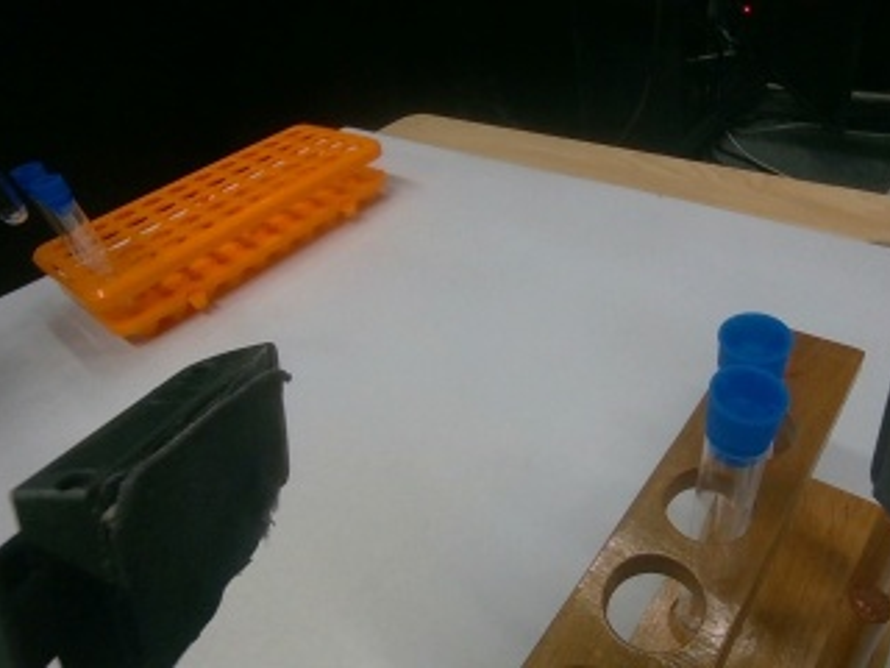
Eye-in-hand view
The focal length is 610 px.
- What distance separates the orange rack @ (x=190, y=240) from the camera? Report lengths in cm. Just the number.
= 40.8
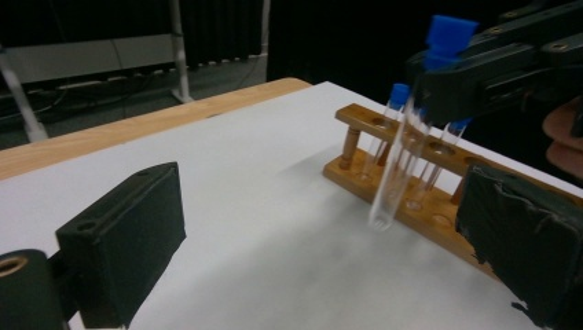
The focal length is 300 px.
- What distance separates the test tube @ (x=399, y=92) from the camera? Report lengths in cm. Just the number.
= 26.8
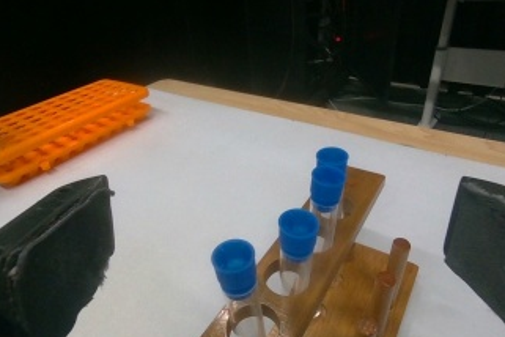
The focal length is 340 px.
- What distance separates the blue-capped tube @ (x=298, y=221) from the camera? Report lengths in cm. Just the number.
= 14.2
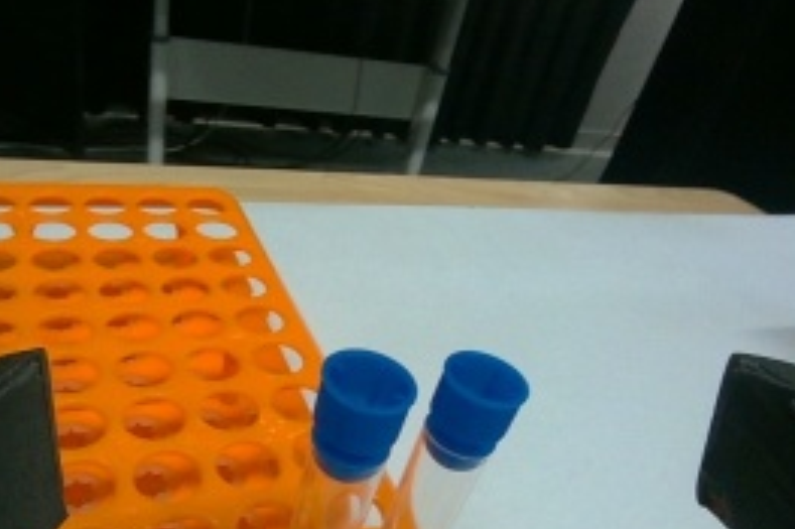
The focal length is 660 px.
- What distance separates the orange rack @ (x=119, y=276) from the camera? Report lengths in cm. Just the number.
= 24.6
